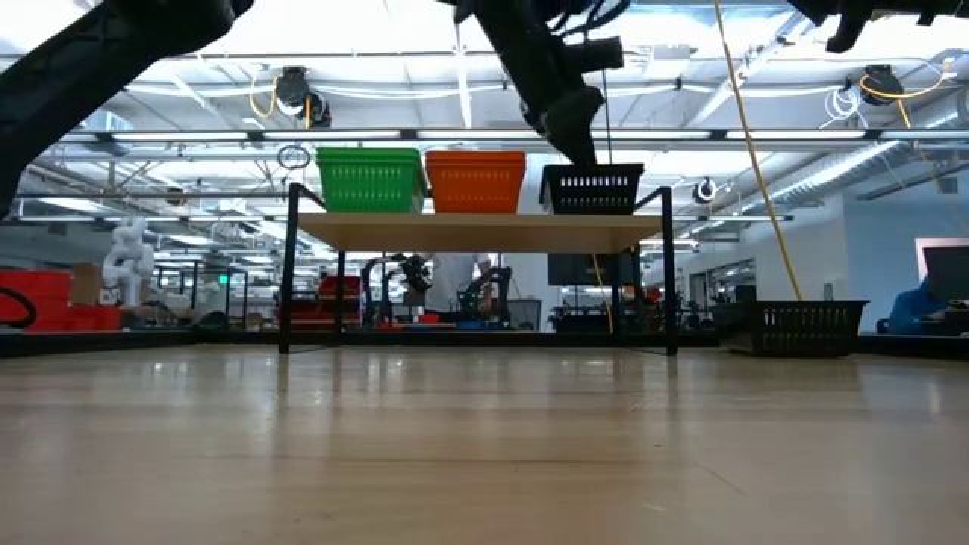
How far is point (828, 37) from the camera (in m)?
0.47
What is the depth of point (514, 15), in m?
0.47
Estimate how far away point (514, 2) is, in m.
0.46
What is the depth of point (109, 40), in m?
0.40
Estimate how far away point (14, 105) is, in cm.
37.7
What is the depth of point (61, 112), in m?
0.40
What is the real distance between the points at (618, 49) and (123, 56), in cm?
43.9
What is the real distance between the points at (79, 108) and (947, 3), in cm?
69.2
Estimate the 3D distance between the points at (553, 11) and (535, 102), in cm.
9.6
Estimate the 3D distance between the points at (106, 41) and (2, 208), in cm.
16.0
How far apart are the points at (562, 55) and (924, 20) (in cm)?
29.2
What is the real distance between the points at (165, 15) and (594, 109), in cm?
36.6
